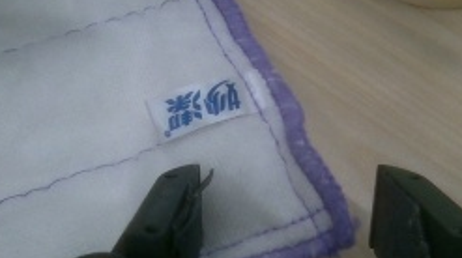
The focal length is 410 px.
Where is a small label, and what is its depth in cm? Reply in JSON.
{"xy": [197, 107], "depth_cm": 11.3}
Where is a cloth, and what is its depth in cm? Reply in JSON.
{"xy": [51, 88], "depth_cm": 13.4}
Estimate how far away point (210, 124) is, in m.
0.111
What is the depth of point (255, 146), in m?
0.104
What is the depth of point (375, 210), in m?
0.096
